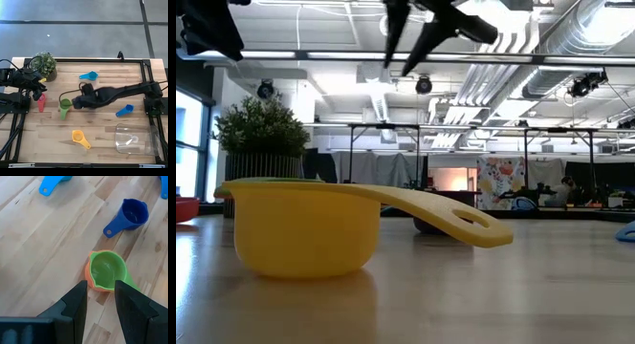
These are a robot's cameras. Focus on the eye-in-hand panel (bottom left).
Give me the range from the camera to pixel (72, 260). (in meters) The range from the camera to pixel (72, 260) is 0.353 meters.
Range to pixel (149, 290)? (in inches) Pixel (149, 290) lies at roughly 14.8 inches from the camera.
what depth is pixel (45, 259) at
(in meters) Pixel (45, 259) sits 0.339 meters from the camera.
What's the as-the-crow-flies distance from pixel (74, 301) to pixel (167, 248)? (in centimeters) The distance from pixel (74, 301) to pixel (167, 248) is 43.8 centimeters.
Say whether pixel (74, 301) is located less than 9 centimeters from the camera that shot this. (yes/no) yes
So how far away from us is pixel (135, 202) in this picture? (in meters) Pixel (135, 202) is at a depth of 0.394 meters.
